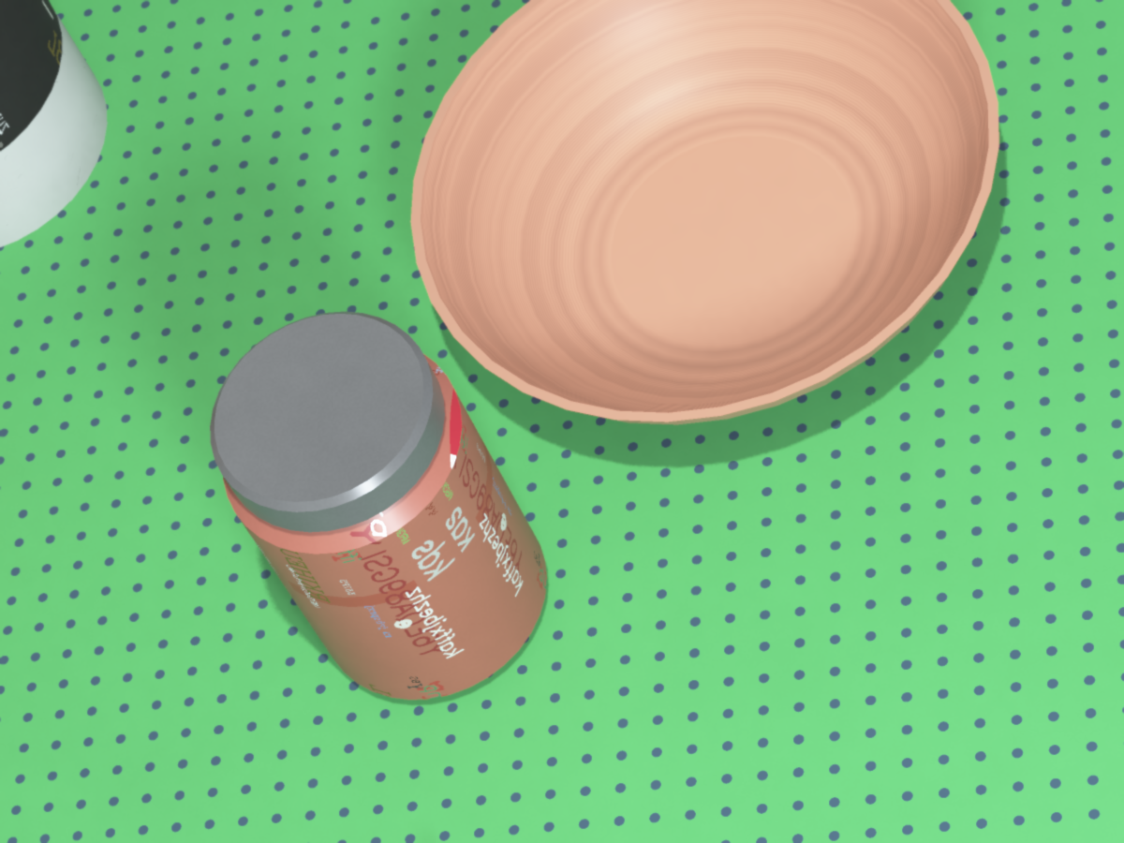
**Question:** I need to know if the bowl @ (701, 195) is closer than 2800 millimetres to the camera. True or false?
**Answer:** true

**Question:** I want to know how far the surface at (984, 598) is from the camera. Roughly is fine.
**Answer:** approx. 1121 millimetres

**Question:** What distance separates the surface at (570, 108) from the camera? Roughly is fine.
**Answer:** approx. 1231 millimetres

**Question:** Compute the depth of the jar @ (377, 505) in camera coordinates. Roughly is fine.
**Answer:** approx. 1068 millimetres

**Question:** How far is the surface at (106, 255) from where the picture was taken? Roughly is fine.
**Answer:** approx. 1275 millimetres

